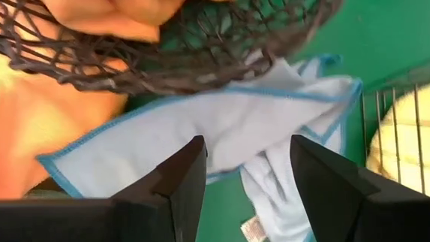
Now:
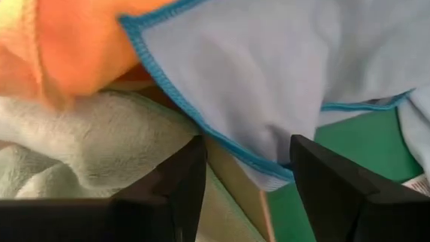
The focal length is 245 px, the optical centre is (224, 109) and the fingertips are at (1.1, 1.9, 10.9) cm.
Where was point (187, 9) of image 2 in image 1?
[85, 142]
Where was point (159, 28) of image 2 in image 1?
[66, 157]
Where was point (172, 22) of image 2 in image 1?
[75, 152]
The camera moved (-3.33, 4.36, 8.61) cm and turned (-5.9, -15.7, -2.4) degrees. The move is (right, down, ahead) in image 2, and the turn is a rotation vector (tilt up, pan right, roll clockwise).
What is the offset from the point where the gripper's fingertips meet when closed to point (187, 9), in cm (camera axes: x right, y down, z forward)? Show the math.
Match in image 1: (85, 142)
Lens distortion: small
Without the rotation = (85, 142) rotated by (5.9, 15.7, 2.4) degrees = (164, 110)
Parallax in y = 110 - 9 = 101 px
Pixels from centre = 110 - 109 = 1 px
Depth = (focal length · move down - pixels from centre · move ahead) / parallax = (245 · 4.36 - 1 · 8.61) / 101 = (1068.2 - 8.61) / 101 = 1059.59 / 101 = 10.5 cm
Right of the camera = (x - centre x) · depth / focal length = (187 - 224) · 10.5 / 245 = -1.6 cm
Down from the camera = (y - centre y) · depth / focal length = (9 - 109) · 10.5 / 245 = -4.3 cm
Offset = (right, down, depth) - fingertips = (-1.6, -4.3, 10.5) - (1.1, 1.9, 10.9) = (-2.7, -6.2, -0.4) cm
Between the fingers? no
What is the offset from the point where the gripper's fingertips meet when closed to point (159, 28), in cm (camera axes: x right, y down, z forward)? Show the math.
Match in image 1: (66, 157)
Lens distortion: small
Without the rotation = (66, 157) rotated by (5.9, 15.7, 2.4) degrees = (149, 122)
Parallax in y = 122 - 28 = 94 px
Pixels from centre = 122 - 109 = 13 px
Depth = (focal length · move down - pixels from centre · move ahead) / parallax = (245 · 4.36 - 13 · 8.61) / 94 = (1068.2 - 111.93) / 94 = 956.27 / 94 = 10.2 cm
Right of the camera = (x - centre x) · depth / focal length = (159 - 224) · 10.2 / 245 = -2.7 cm
Down from the camera = (y - centre y) · depth / focal length = (28 - 109) · 10.2 / 245 = -3.4 cm
Offset = (right, down, depth) - fingertips = (-2.7, -3.4, 10.2) - (1.1, 1.9, 10.9) = (-3.8, -5.3, -0.7) cm
Between the fingers? no
